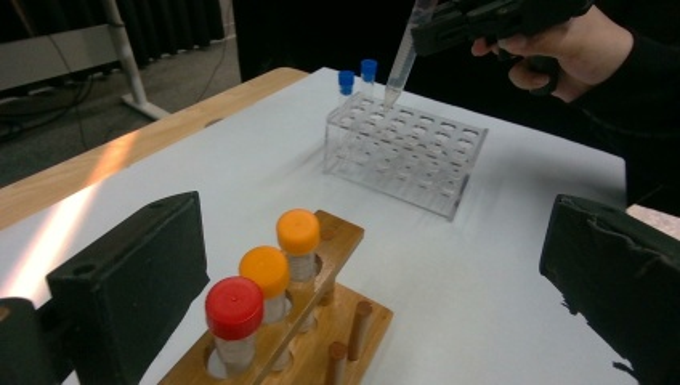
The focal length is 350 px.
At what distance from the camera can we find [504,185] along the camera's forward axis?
0.41 metres

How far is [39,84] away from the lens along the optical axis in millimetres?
1737

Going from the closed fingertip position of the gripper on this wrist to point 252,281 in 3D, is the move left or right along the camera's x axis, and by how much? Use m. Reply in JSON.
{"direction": "left", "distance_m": 0.043}

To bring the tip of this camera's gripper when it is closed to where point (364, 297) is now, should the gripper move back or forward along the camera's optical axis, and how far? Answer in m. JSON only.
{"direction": "forward", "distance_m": 0.153}

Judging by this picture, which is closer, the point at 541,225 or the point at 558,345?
the point at 558,345

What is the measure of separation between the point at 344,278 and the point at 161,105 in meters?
1.82

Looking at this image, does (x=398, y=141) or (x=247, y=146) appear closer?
(x=398, y=141)

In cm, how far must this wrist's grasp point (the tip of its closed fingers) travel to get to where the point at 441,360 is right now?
18.6

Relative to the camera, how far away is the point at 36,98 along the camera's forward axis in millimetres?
1730

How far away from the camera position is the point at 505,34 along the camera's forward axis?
0.26m

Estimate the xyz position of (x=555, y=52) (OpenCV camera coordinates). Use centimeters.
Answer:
(17.1, -11.2, 27.5)

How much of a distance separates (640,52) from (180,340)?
0.41 m

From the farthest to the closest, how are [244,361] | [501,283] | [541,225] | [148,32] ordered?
1. [148,32]
2. [541,225]
3. [501,283]
4. [244,361]

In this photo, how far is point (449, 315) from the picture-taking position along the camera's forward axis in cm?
27.6

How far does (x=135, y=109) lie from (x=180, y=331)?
71.05 inches

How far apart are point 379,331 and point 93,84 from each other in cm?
227.8

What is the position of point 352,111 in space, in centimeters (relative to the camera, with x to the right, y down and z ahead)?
(1.3, -8.8, 37.8)

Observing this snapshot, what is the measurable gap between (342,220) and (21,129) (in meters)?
1.92

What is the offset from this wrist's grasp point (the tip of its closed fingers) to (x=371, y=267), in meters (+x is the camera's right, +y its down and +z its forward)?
(0.018, 0.058, 0.195)

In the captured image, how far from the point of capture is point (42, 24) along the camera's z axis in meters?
1.64

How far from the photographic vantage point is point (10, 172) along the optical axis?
131.6 centimetres

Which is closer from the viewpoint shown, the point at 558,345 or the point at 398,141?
the point at 558,345

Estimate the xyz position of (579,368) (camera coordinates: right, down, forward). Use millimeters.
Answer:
(174, 127, 251)

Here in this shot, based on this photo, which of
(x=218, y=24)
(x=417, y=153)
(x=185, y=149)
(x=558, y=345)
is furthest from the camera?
(x=218, y=24)

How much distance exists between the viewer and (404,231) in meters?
0.34

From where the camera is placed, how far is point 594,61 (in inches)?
10.88

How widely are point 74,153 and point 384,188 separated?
1.56m
